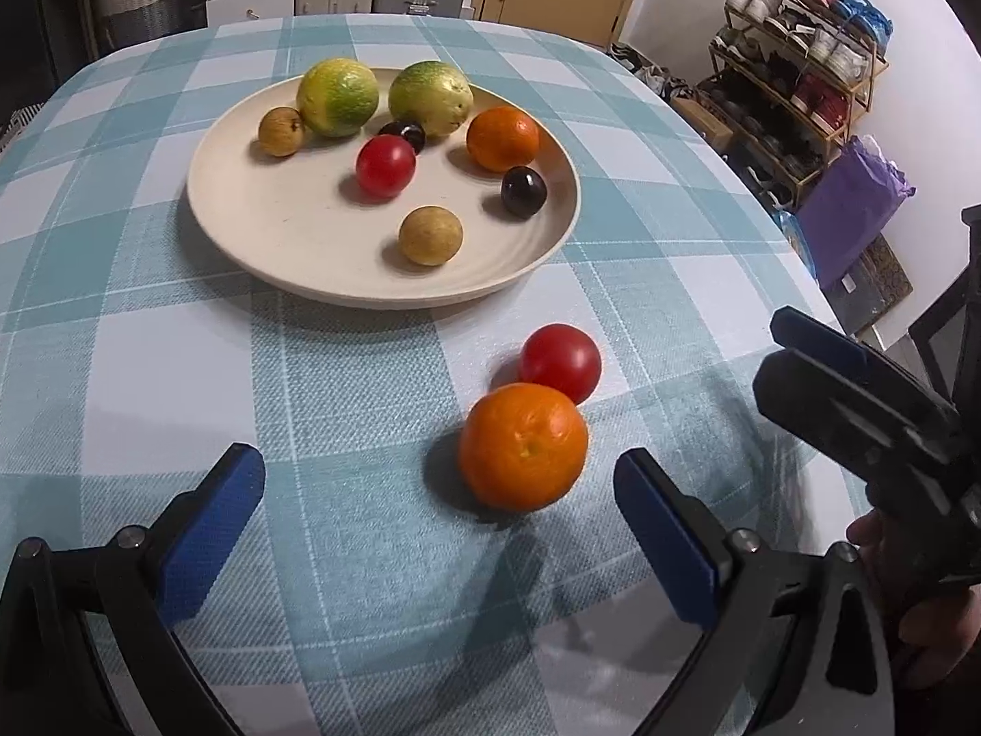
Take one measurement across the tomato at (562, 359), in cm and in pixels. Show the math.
Physical size ≈ 3.0 cm
Edge pixels: (524, 344), (600, 375)
Size in pixels = √((600 - 524)² + (375 - 344)²) = 82 px
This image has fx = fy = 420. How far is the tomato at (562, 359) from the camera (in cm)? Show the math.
Depth = focal length · physical size / size in pixels = 420 · 3.0 / 82 = 15.4 cm
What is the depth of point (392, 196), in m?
0.195
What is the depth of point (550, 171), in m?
0.219
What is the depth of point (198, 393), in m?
0.137
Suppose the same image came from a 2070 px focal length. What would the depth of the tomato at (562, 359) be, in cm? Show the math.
Depth = focal length · physical size / size in pixels = 2070 · 3.0 / 82 = 75.7 cm
